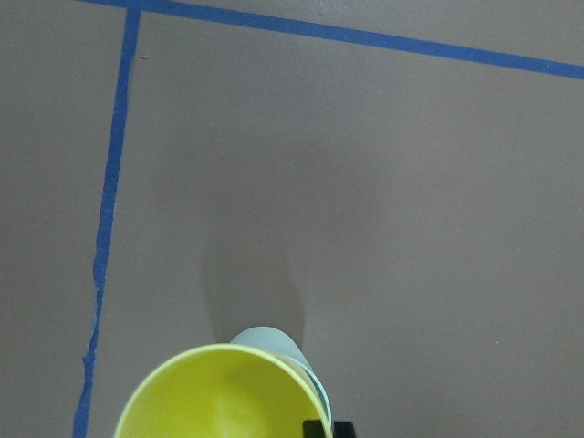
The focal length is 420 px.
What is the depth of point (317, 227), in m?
0.312
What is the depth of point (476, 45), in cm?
31.7
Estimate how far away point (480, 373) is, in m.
0.325
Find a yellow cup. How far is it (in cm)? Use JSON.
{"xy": [220, 390], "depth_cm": 20.3}
